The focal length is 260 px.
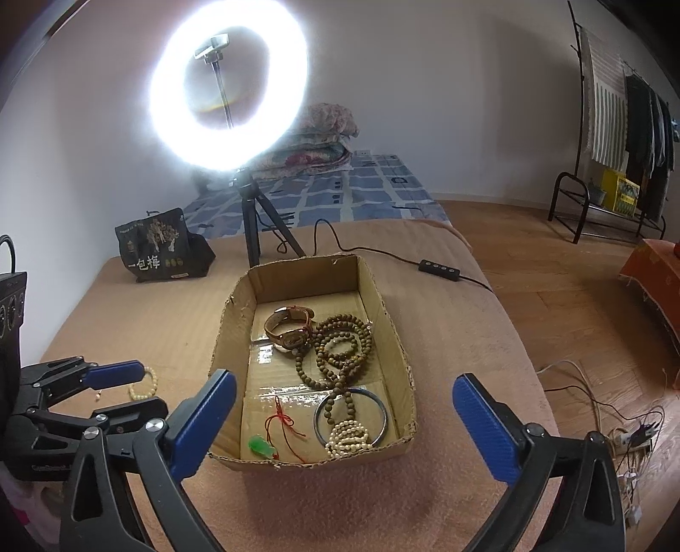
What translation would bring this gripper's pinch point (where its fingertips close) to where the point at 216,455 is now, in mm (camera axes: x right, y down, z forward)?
(-97, 87, 27)

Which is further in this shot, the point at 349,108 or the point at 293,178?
the point at 349,108

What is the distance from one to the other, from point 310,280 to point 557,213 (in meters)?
2.005

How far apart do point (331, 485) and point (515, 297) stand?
0.910 m

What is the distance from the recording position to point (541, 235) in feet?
3.819

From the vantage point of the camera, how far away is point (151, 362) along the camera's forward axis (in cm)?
30.3

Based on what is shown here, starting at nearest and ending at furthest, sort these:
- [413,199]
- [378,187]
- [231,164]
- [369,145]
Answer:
[231,164] → [413,199] → [378,187] → [369,145]

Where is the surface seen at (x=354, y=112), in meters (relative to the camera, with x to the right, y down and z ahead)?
(0.072, -1.060, 1.247)

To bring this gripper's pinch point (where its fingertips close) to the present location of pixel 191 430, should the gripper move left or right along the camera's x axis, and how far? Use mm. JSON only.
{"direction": "left", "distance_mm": 51}

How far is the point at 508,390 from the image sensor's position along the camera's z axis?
239 mm

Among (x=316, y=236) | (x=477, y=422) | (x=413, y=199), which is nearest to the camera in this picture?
(x=477, y=422)

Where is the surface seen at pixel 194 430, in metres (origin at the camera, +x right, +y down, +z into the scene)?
(-0.049, 0.045, 0.069)

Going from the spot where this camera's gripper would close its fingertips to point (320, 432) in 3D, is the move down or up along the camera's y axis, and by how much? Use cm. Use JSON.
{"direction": "down", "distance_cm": 9.2}

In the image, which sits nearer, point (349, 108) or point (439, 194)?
point (349, 108)

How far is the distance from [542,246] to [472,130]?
0.836 metres

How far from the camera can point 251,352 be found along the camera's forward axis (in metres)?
0.310

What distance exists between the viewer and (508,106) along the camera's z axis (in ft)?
3.552

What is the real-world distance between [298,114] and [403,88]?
0.741 meters

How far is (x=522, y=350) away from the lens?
0.281 m

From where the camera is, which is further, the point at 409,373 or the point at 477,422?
the point at 409,373

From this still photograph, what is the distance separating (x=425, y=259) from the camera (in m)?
0.445

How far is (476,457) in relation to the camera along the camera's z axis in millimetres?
186

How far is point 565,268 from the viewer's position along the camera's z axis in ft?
2.977

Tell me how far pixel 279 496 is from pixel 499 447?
0.673ft

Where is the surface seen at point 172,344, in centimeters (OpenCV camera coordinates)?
(-25.6, 7.5, 33.2)

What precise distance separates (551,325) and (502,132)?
131.9 centimetres

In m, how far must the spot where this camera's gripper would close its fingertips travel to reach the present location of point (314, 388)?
0.150
